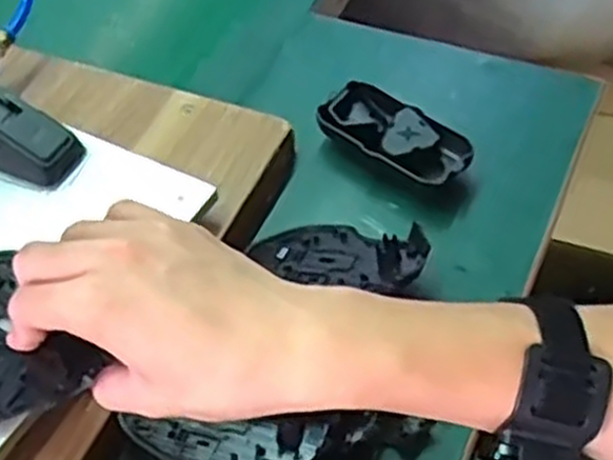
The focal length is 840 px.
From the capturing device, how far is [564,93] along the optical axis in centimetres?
62.1

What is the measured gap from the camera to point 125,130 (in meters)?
0.592

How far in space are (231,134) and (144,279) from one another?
0.247 metres

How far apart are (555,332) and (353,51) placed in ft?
1.153

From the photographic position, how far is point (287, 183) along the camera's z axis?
1.905 feet

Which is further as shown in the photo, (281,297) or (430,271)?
(430,271)

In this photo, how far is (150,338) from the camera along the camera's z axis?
34.4cm

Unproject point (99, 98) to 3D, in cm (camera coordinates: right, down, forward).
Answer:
(-14.8, -9.4, 61.1)

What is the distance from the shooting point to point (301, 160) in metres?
0.602

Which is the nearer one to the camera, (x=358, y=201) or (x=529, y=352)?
(x=529, y=352)

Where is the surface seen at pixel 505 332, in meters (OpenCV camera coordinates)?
(0.082, 0.042, 0.349)

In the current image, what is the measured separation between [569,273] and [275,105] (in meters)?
0.484

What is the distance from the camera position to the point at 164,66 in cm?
62.9

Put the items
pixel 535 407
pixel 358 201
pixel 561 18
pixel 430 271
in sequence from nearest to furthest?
pixel 535 407 < pixel 430 271 < pixel 358 201 < pixel 561 18

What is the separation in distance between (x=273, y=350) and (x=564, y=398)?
0.119 m

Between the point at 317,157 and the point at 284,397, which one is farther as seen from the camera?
the point at 317,157

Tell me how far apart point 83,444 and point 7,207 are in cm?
17.0

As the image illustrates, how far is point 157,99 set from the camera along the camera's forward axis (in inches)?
23.80

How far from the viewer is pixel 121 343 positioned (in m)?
0.348

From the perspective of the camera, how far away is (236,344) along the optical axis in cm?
34.2

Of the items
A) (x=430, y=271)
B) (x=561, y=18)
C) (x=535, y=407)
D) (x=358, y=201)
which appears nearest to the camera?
(x=535, y=407)

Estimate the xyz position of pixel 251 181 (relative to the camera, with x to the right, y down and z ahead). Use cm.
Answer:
(-3.6, -3.2, 55.7)
